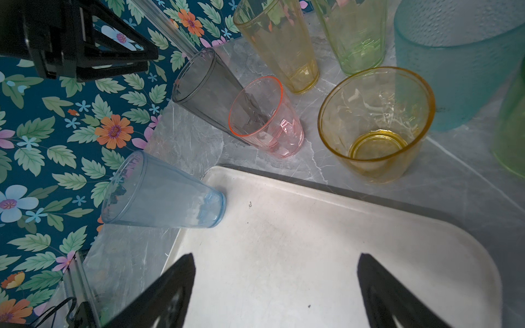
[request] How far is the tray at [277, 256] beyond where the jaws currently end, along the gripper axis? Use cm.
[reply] about 9.4 centimetres
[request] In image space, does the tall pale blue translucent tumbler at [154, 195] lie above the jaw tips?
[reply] yes
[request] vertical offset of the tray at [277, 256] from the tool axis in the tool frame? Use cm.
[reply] 12.1 centimetres down
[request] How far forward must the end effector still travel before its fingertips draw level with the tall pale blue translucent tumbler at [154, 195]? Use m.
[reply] about 0.110 metres
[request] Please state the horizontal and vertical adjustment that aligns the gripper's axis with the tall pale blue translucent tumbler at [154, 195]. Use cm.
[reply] 13.5 centimetres to the left, then 4.3 centimetres down
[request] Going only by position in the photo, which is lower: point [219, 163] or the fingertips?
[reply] the fingertips
